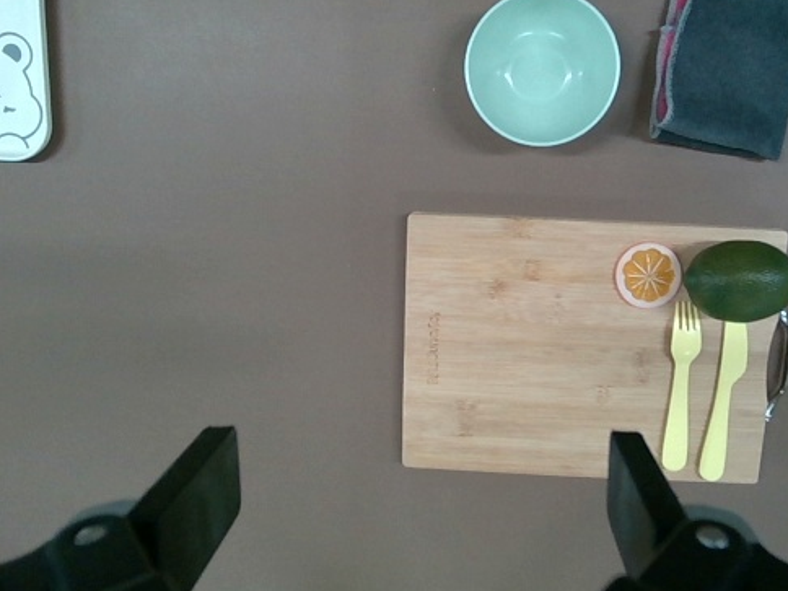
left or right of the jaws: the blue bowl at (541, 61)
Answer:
Right.
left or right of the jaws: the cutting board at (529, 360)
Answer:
Right.
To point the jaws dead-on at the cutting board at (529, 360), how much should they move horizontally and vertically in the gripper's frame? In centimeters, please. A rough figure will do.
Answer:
Right by 7 centimeters; down by 11 centimeters.
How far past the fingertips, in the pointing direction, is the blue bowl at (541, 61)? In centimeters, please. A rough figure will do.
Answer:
37 centimeters.
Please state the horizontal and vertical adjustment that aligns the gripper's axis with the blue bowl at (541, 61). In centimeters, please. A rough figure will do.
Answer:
Right by 7 centimeters; up by 15 centimeters.
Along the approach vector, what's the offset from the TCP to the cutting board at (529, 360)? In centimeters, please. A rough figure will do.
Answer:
39 centimeters.
